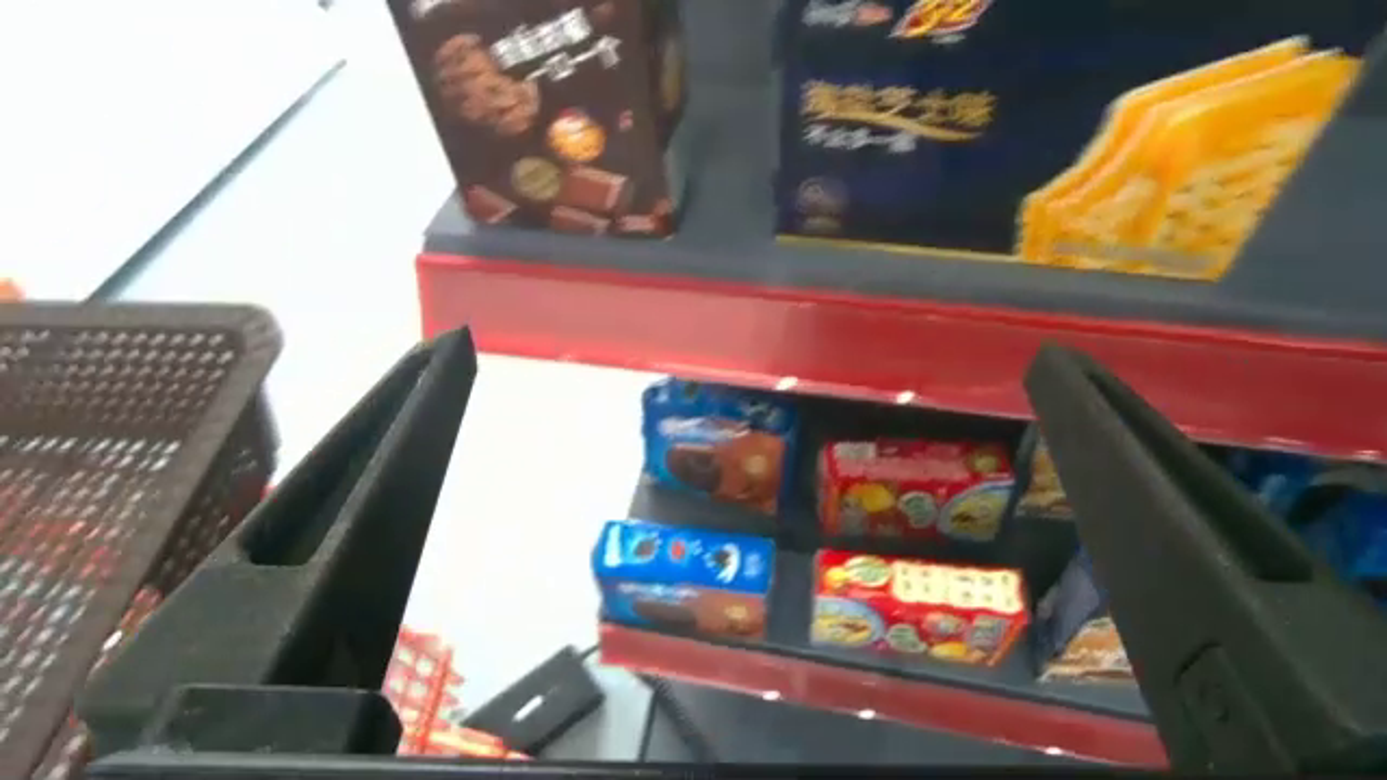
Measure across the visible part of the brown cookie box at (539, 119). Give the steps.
Actual size ≈ 8.8 cm
Edge pixels: (432, 119), (672, 119)
Size in pixels = 672 − 432 = 240 px
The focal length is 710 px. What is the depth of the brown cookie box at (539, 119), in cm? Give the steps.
Distance = focal length × actual size ÷ size in pixels = 710 × 8.8 ÷ 240 = 26.0 cm
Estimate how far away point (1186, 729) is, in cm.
8.4
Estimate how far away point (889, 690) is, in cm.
55.4
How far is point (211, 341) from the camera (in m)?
0.38
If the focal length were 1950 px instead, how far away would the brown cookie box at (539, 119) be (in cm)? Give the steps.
Distance = focal length × actual size ÷ size in pixels = 1950 × 8.8 ÷ 240 = 71.5 cm
